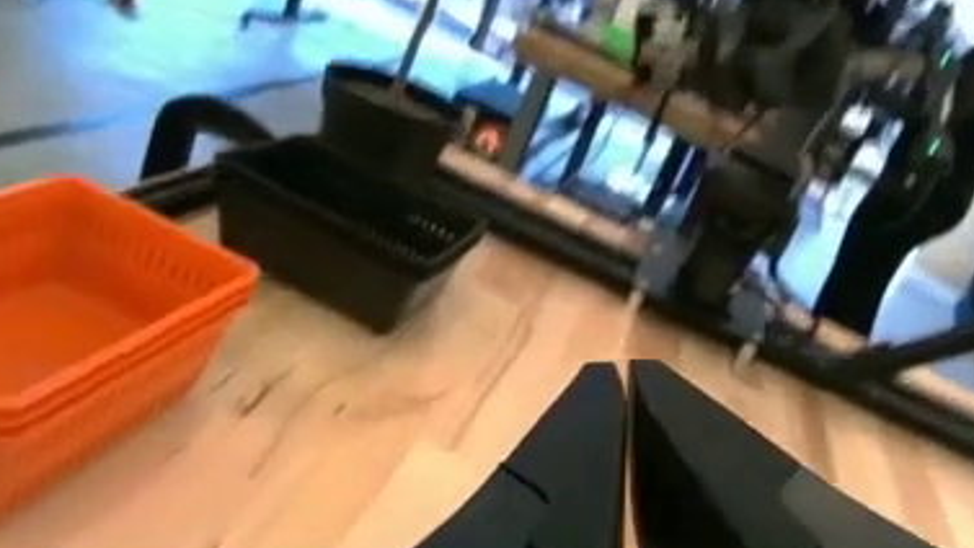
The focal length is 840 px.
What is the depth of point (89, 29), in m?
3.349
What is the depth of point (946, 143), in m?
2.104
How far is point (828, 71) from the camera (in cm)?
48.3
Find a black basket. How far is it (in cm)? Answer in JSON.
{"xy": [339, 231], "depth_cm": 52.1}
